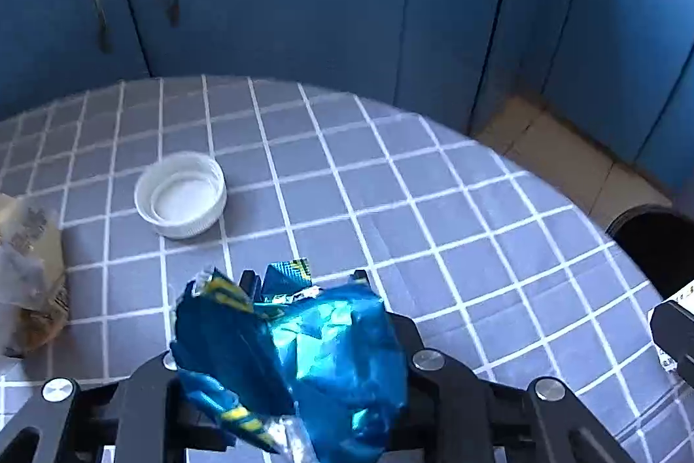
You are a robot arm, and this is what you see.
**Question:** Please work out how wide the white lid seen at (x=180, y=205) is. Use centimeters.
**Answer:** 4.0 cm

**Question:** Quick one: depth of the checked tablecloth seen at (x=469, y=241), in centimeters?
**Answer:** 15.7 cm

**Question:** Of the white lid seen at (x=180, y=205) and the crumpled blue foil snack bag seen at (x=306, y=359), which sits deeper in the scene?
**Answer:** The white lid

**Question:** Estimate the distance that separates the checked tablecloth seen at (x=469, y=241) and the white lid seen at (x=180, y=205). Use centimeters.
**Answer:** 12.3 cm

